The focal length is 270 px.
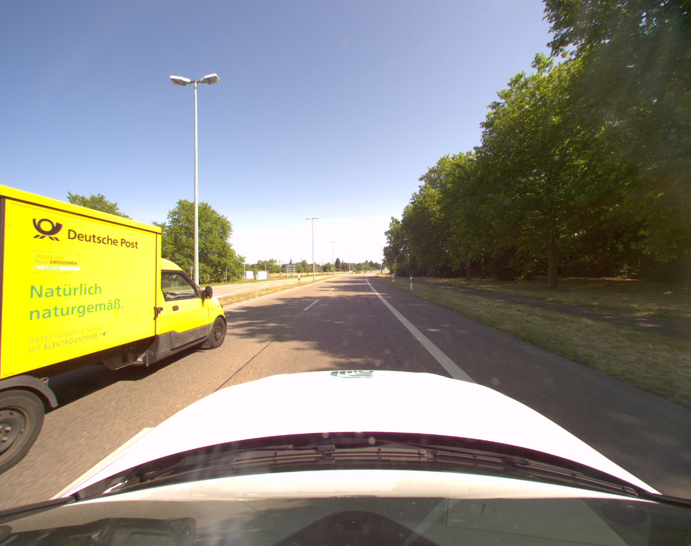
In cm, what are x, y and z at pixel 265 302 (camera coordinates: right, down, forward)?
(-417, 152, 1411)

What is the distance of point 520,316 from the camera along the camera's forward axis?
819cm

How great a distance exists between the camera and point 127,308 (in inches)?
139

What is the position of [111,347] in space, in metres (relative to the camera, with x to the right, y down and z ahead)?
(-2.69, 0.85, 3.15)

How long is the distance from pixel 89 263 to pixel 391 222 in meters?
65.4

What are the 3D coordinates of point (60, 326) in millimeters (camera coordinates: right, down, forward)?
(-2666, 493, 2558)

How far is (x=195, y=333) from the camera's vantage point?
494cm

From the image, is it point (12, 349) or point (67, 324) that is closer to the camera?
point (12, 349)

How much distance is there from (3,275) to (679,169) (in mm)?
14610

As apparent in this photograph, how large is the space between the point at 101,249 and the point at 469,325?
25.1 ft

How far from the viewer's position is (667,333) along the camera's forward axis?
247 inches

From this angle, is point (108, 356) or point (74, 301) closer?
point (74, 301)

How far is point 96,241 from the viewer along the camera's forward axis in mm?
2914

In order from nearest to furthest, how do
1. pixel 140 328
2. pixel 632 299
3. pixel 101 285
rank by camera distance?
pixel 101 285, pixel 140 328, pixel 632 299

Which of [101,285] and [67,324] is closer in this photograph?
[67,324]

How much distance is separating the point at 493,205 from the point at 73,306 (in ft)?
73.8

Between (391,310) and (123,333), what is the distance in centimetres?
847

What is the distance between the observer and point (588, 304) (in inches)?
428

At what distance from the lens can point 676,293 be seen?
15003 millimetres

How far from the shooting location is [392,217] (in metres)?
65.0

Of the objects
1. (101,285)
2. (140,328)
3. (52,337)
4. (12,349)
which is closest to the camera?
(12,349)

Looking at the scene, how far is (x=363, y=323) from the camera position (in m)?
7.82

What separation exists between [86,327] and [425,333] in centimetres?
604
